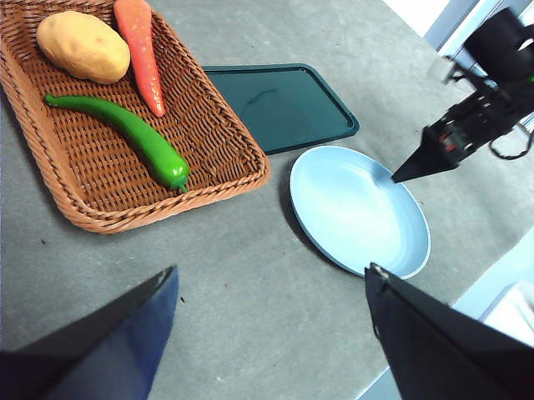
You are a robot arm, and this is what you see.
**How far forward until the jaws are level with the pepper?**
10.4 inches

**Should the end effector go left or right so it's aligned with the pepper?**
Left

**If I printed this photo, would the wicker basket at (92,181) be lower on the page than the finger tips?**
No

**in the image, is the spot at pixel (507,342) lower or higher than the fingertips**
Lower

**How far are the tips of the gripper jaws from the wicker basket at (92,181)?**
11.1 inches

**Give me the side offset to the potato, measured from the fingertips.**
7.6 inches to the left

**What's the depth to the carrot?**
16.5 inches

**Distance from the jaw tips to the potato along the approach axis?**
11.9 inches

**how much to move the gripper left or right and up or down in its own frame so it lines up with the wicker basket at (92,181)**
6.6 inches to the left and 1.4 inches down

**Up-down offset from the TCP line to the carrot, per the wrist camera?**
3.2 inches up

